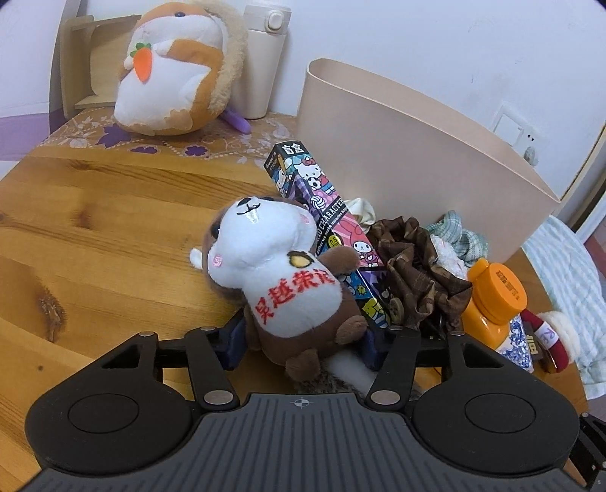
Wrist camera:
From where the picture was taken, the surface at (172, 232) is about 20.2 centimetres away.
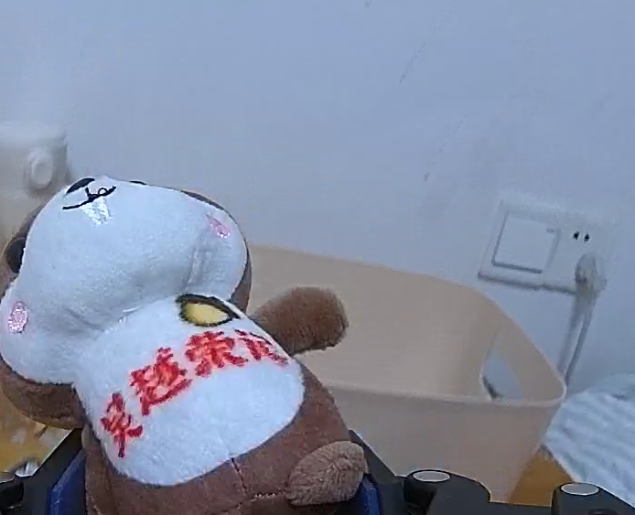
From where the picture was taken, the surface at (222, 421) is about 11.0 centimetres away.
